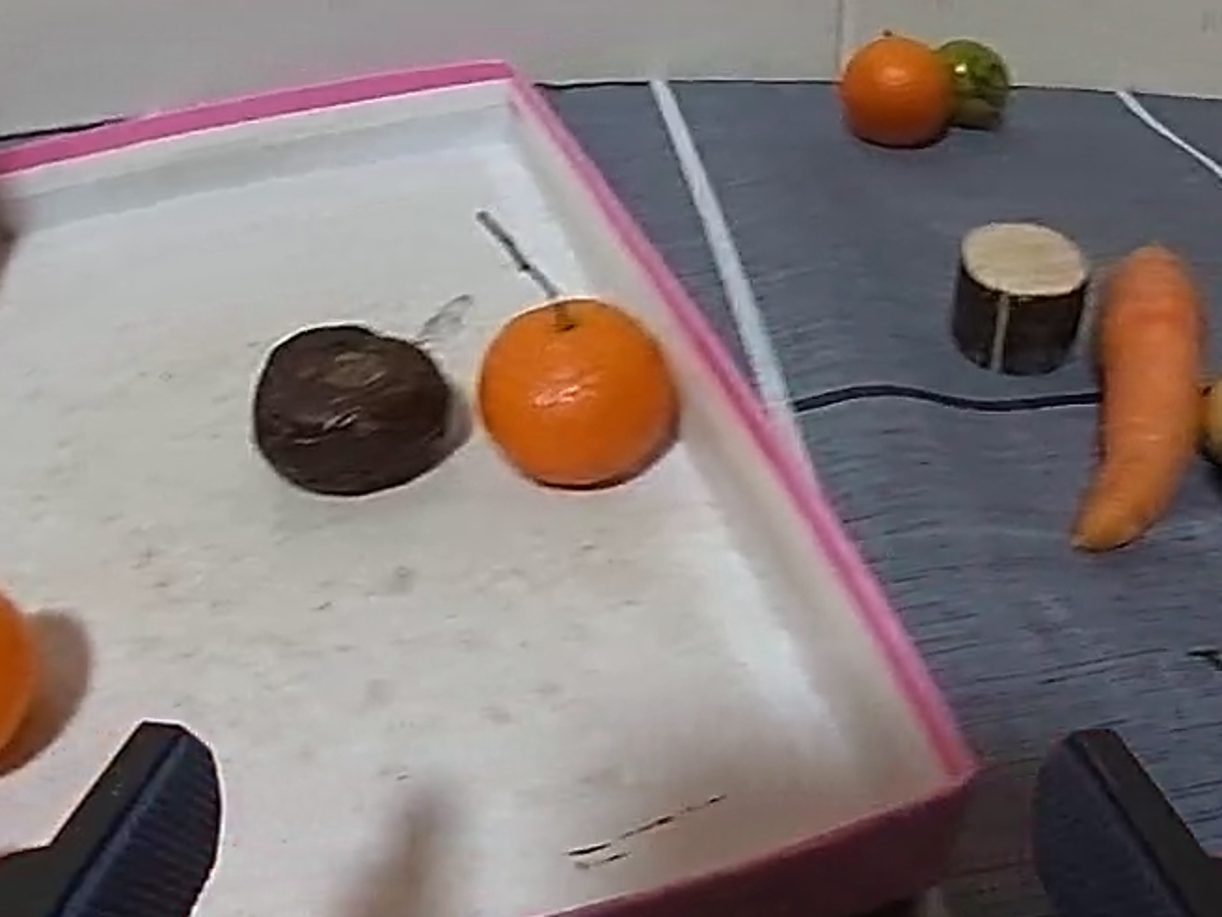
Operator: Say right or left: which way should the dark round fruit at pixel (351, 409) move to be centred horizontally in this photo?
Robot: right
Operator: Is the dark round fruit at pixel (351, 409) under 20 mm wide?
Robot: nope
